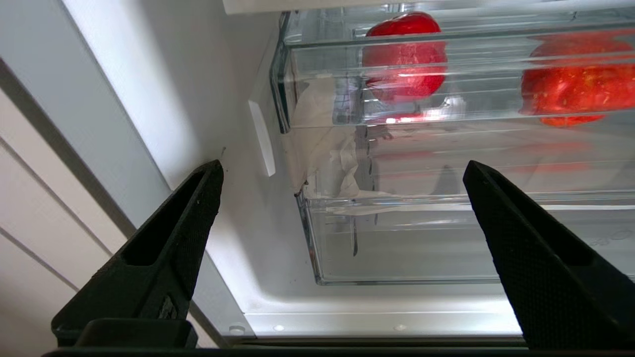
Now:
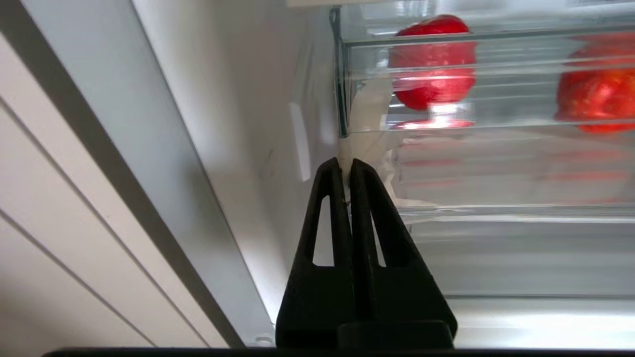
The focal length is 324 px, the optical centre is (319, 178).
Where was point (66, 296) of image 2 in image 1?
[59, 289]
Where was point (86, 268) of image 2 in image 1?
[76, 262]
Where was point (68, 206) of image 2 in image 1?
[57, 203]
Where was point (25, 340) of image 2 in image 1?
[21, 332]
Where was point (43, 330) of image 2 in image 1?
[38, 322]
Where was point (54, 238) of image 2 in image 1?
[45, 233]
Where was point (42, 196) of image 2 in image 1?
[32, 193]
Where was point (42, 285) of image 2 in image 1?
[35, 278]
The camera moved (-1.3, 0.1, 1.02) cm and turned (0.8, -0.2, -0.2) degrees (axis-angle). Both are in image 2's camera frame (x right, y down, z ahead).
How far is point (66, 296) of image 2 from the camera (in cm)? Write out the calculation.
In image 1: (59, 289)
Lens distortion: small
Corrected for the turn = (59, 289) rotated by (-0.8, 0.2, 0.2) degrees = (59, 293)
Parallax in x = 59 - 66 = -7 px, too small to triangulate
Depth by eye ≈ 22.5 cm
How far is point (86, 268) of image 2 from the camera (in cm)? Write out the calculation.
In image 1: (76, 262)
Lens distortion: small
Corrected for the turn = (76, 262) rotated by (-0.8, 0.2, 0.2) degrees = (77, 266)
Parallax in x = 77 - 86 = -9 px, too small to triangulate
Depth by eye ≈ 20.0 cm
